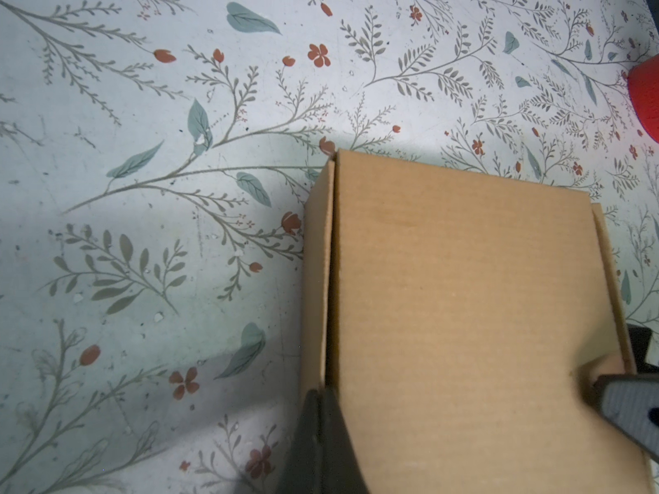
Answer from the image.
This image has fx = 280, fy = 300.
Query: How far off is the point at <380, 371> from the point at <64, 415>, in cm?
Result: 12.3
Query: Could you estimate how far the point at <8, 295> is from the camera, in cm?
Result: 10.3
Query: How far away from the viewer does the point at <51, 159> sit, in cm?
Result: 11.6
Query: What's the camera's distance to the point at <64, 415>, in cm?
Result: 10.4
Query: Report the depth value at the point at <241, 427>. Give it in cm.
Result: 12.8
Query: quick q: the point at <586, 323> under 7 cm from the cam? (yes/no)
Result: no
